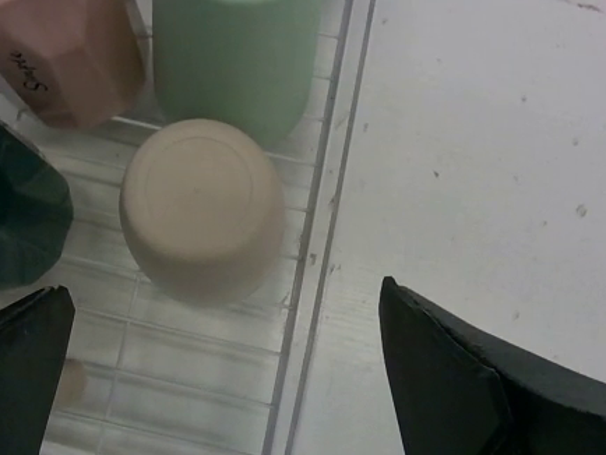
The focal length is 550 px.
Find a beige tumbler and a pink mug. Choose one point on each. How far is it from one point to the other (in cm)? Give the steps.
Beige tumbler: pixel (201, 208), depth: about 18.5 cm
Pink mug: pixel (30, 6), depth: about 19.4 cm
Difference in the image plane: about 9.6 cm
Depth difference = 19.4 - 18.5 = 0.9 cm
Straight-line distance = sqrt(difference in the image plane^2 + depth difference^2) = sqrt(9.6^2 + 0.9^2) = 9.6 cm
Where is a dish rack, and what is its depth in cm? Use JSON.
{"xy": [330, 249], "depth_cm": 33.7}
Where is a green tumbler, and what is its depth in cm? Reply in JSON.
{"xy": [240, 6], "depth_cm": 17.4}
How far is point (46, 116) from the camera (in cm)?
27.4
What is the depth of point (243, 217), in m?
0.186
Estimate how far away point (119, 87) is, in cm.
27.1
